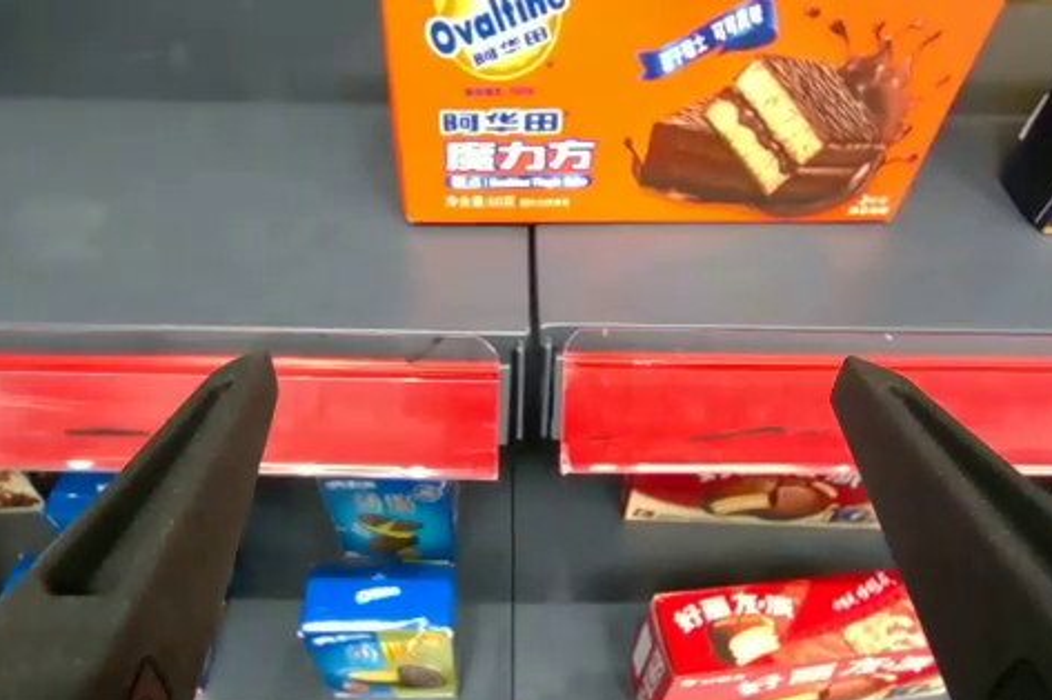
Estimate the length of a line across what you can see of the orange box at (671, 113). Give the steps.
Actual size ≈ 17.9 cm
Edge pixels: (392, 113), (946, 113)
Size in pixels = 946 - 392 = 554 px
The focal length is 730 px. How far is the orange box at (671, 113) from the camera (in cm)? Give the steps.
Depth = focal length × actual size / size in pixels = 730 × 17.9 / 554 = 23.6 cm
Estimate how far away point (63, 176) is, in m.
0.284
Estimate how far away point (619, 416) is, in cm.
23.6
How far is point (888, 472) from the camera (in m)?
0.106
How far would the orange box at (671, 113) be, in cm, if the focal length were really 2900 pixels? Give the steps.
Depth = focal length × actual size / size in pixels = 2900 × 17.9 / 554 = 93.7 cm
